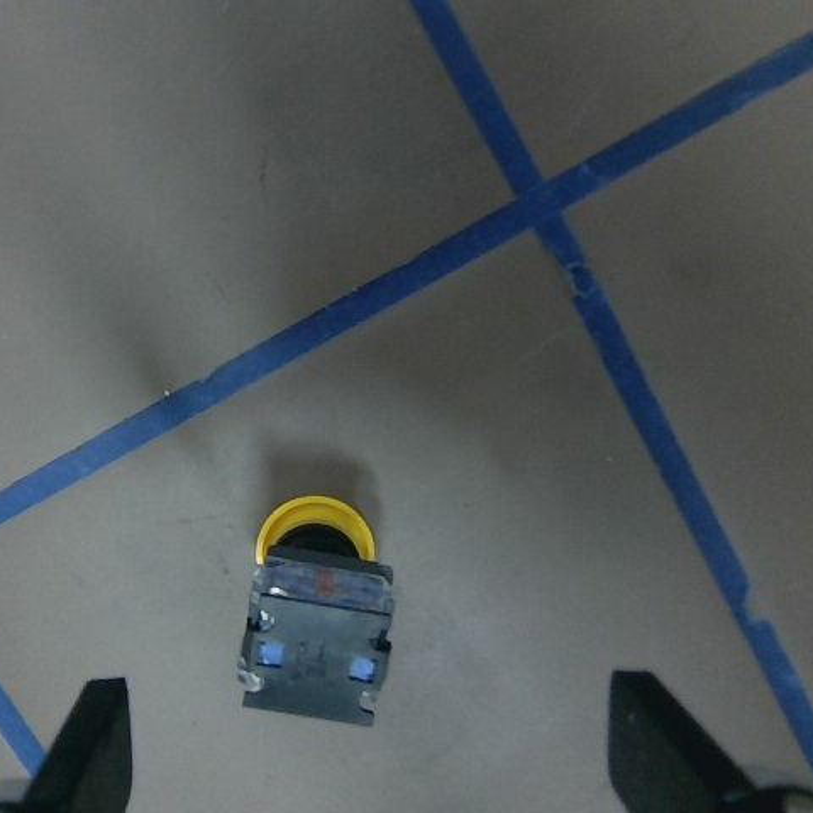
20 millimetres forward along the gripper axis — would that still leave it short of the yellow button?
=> yes
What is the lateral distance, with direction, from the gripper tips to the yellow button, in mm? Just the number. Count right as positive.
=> -9
